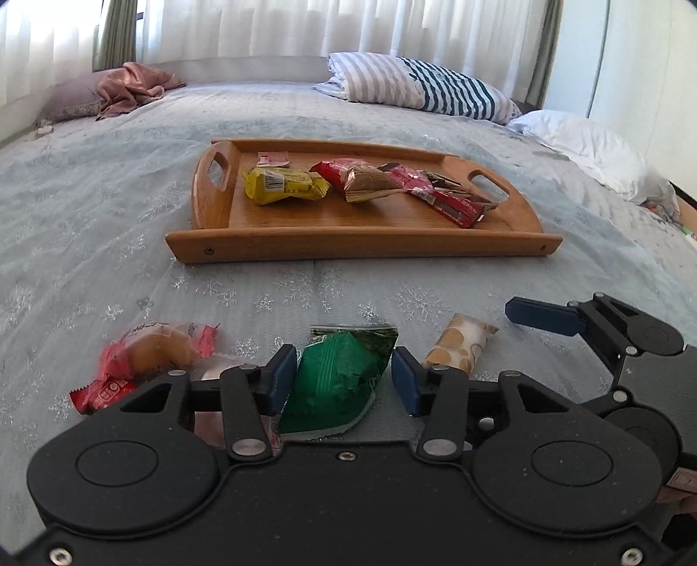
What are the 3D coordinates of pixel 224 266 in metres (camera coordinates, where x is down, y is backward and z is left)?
(-0.005, -0.222, 0.088)

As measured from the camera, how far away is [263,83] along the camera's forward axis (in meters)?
1.268

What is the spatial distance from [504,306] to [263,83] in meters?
1.462

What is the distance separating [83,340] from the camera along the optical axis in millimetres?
143

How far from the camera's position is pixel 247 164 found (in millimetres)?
367

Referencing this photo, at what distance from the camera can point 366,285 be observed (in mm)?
227

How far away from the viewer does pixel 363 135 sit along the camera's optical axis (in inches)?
20.88

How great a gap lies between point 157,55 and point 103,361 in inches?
68.26

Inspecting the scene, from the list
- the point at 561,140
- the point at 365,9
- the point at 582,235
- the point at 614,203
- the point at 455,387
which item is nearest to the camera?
the point at 455,387

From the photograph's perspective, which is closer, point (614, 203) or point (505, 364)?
point (505, 364)

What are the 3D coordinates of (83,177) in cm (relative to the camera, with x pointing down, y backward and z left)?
(-12.8, -30.9, 34.8)

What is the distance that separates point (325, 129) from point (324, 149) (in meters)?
0.101

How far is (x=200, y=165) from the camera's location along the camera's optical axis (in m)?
0.269

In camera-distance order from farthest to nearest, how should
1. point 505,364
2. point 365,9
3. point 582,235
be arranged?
point 365,9
point 582,235
point 505,364

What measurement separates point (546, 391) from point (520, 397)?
0.011 meters

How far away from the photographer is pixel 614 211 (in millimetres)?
562

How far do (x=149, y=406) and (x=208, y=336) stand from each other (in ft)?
0.298

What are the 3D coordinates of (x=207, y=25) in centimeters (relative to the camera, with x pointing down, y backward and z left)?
(-120.2, -111.3, 67.8)

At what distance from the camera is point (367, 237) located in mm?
240

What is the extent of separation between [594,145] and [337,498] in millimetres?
1405

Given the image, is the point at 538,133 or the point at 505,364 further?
the point at 538,133

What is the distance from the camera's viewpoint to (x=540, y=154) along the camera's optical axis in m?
0.890

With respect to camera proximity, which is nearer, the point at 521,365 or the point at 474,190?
the point at 521,365
